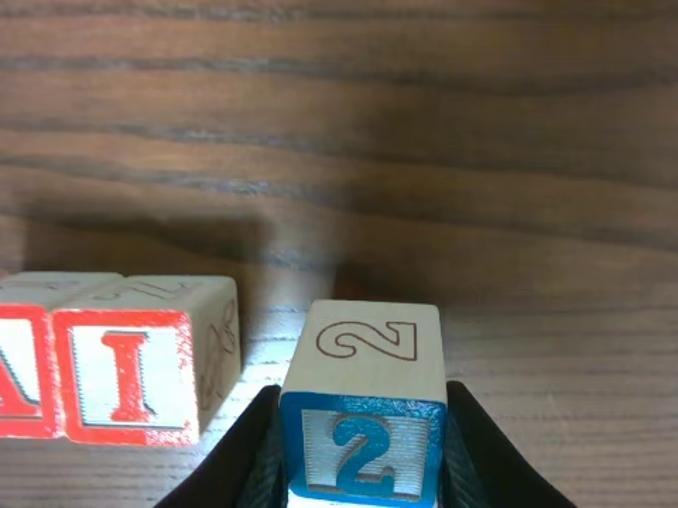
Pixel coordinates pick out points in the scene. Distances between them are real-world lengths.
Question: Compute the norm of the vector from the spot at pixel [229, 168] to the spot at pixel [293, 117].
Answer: 0.8 in

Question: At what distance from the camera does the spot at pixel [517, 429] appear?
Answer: 4.8 in

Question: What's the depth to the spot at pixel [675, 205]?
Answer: 4.3 in

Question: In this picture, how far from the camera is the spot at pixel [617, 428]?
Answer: 4.7 in

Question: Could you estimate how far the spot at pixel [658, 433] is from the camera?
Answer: 4.7 in

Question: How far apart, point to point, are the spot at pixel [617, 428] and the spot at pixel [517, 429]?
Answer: 1.0 in

